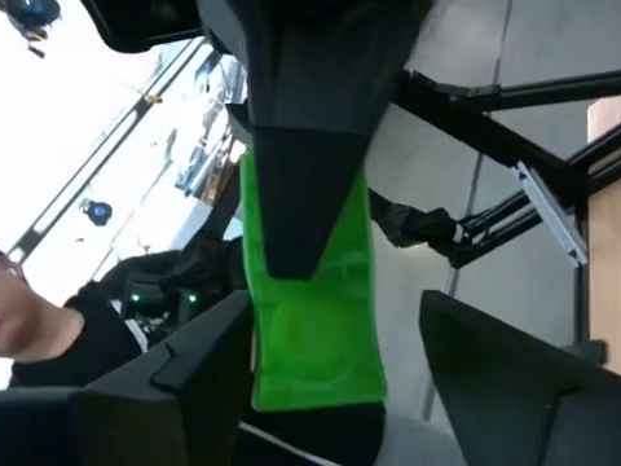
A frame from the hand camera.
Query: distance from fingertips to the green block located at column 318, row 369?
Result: About 18mm.
